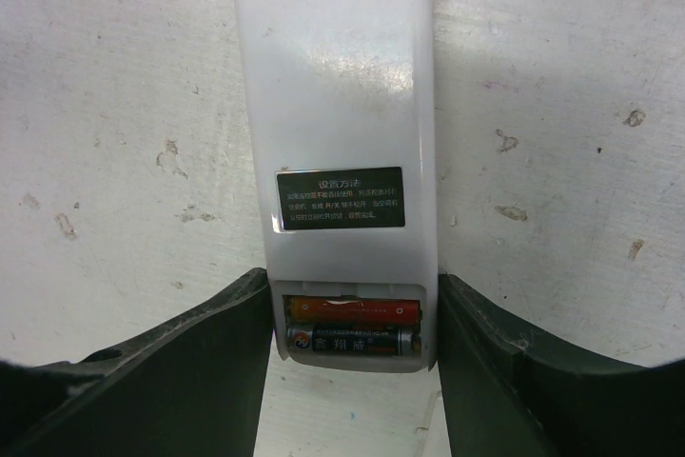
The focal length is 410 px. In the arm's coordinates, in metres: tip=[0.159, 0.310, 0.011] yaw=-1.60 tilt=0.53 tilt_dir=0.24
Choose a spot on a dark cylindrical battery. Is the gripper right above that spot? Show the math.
Dark cylindrical battery: pixel (357, 339)
Spot straight below the gripper: (353, 278)
Gap right in the picture ≈ 0.006 m
Gap up in the picture ≈ -0.002 m
Picture right, in the arm's axes = (cos(yaw), sin(yaw)) = (cos(-1.60), sin(-1.60)) = (-0.029, -1.000)
Picture up, in the arm's axes = (-sin(yaw), cos(yaw)) = (1.000, -0.029)
Move = gap right * picture right + gap up * picture up = 0.006 * (-0.029, -1.000) + (-0.002) * (1.000, -0.029) = (-0.002, -0.006) m
New position = tip + move = (0.159, 0.310) + (-0.002, -0.006) = (0.157, 0.304) m
Length of the move = sqrt((-0.002)^2 + (-0.006)^2) = 0.006 m
Lined up (within 0.02 m)? 0.006 < 0.02, so yes
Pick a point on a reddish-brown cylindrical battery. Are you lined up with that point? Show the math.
Reddish-brown cylindrical battery: pixel (353, 308)
Spot straight below the gripper: (353, 278)
Gap right in the picture ≈ 0.005 m
Gap up in the picture ≈ 0.006 m (as if seen from straight overhead; perspective puts the point's pixel below the landing spot)
Picture right, in the arm's axes = (cos(yaw), sin(yaw)) = (cos(-1.60), sin(-1.60)) = (-0.029, -1.000)
Picture up, in the arm's axes = (-sin(yaw), cos(yaw)) = (1.000, -0.029)
Move = gap right * picture right + gap up * picture up = 0.005 * (-0.029, -1.000) + 0.006 * (1.000, -0.029) = (0.006, -0.005) m
New position = tip + move = (0.159, 0.310) + (0.006, -0.005) = (0.165, 0.305) m
Length of the move = sqrt(0.006^2 + (-0.005)^2) = 0.008 m
Lined up (within 0.02 m)? 0.008 < 0.02, so yes
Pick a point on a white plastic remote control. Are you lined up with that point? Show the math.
White plastic remote control: pixel (342, 104)
Spot straight below the gripper: (353, 278)
Gap right in the picture ≈ 0.001 m
Gap up in the picture ≈ 0.062 m
Picture right, in the arm's axes = (cos(yaw), sin(yaw)) = (cos(-1.60), sin(-1.60)) = (-0.029, -1.000)
Picture up, in the arm's axes = (-sin(yaw), cos(yaw)) = (1.000, -0.029)
Move = gap right * picture right + gap up * picture up = 0.001 * (-0.029, -1.000) + 0.062 * (1.000, -0.029) = (0.062, -0.003) m
New position = tip + move = (0.159, 0.310) + (0.062, -0.003) = (0.221, 0.307) m
Length of the move = sqrt(0.062^2 + (-0.003)^2) = 0.062 m
Lined up (within 0.02 m)? 0.062 >= 0.02, so no
